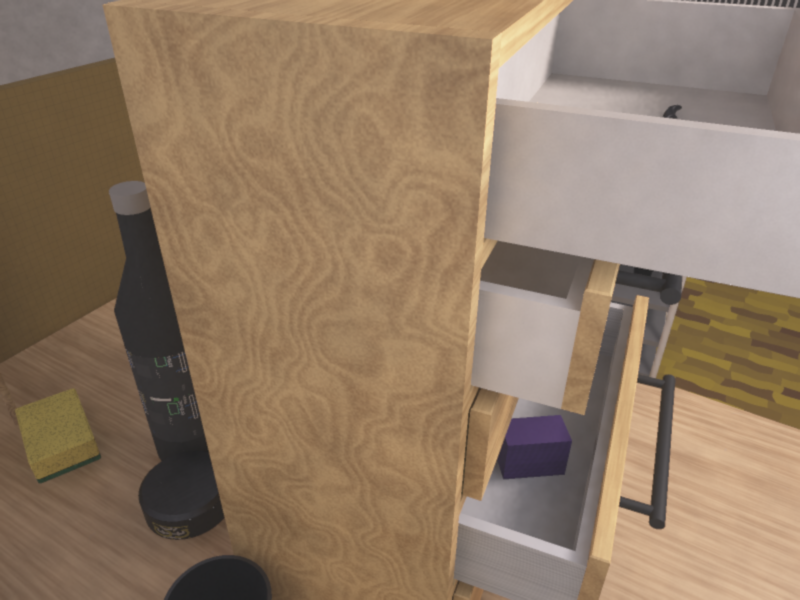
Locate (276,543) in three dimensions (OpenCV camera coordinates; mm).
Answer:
(-93, 183, 475)

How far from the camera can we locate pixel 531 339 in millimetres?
315

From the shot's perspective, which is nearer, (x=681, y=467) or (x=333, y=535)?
(x=333, y=535)

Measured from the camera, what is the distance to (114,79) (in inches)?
35.96

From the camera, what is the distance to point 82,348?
2.723 ft

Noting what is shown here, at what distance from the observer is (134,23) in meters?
0.281

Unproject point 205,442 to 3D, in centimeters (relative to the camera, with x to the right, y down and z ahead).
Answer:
(-20.2, 14.8, 65.5)

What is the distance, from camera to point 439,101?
0.806 feet

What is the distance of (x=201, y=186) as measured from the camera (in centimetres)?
31.6

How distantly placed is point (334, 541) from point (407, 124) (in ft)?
1.011

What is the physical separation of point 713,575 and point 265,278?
49.4cm

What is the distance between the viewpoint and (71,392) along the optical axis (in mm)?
712

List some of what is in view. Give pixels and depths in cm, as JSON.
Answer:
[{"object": "can", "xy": [181, 496], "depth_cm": 59.1}, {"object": "sponge", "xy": [56, 435], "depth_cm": 65.8}]

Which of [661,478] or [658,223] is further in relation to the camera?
[661,478]

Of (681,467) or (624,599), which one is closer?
(624,599)

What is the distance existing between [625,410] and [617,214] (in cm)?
26.1

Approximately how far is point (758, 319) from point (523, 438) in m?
2.221

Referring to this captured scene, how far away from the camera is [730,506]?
627 millimetres
